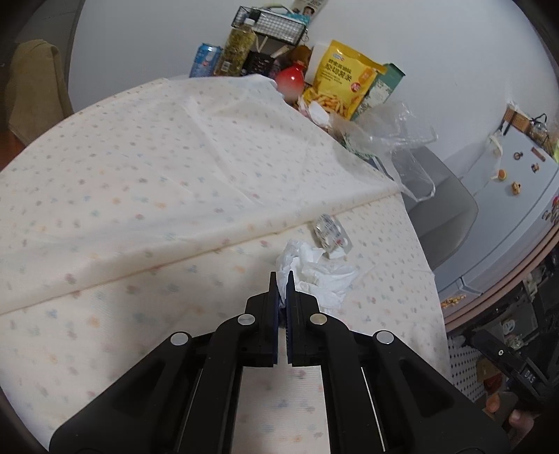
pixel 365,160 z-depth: 20 inches.
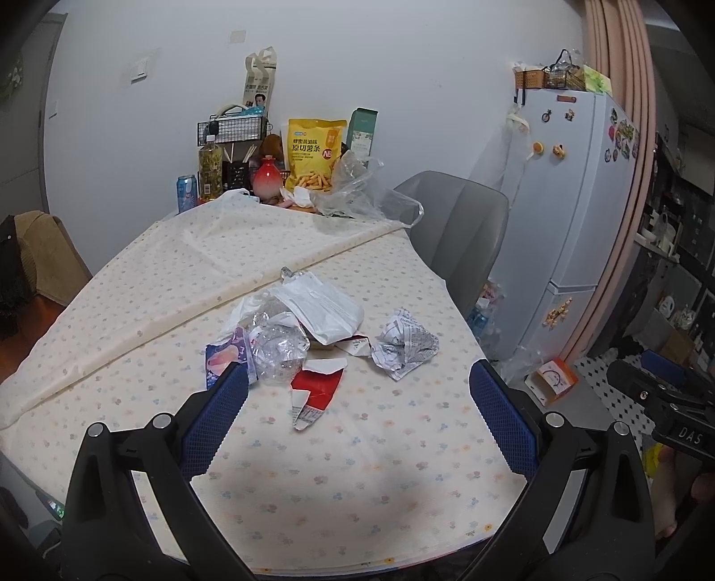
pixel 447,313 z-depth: 16 inches.
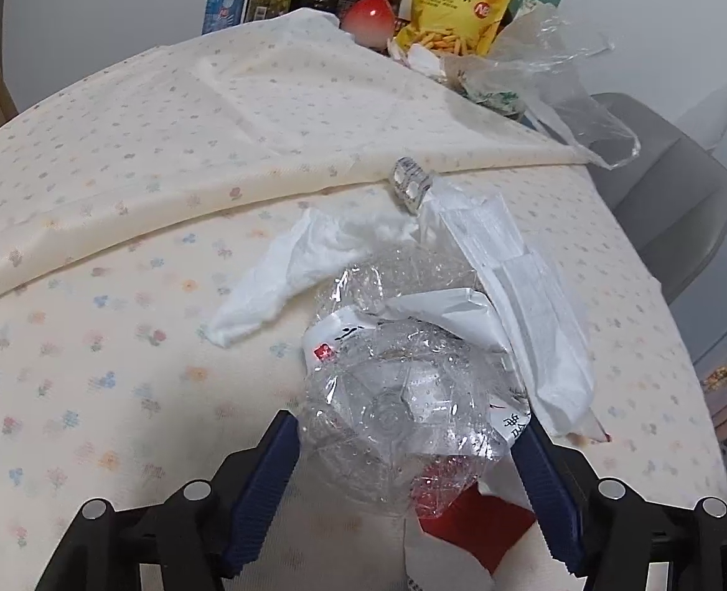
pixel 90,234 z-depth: 6 inches.
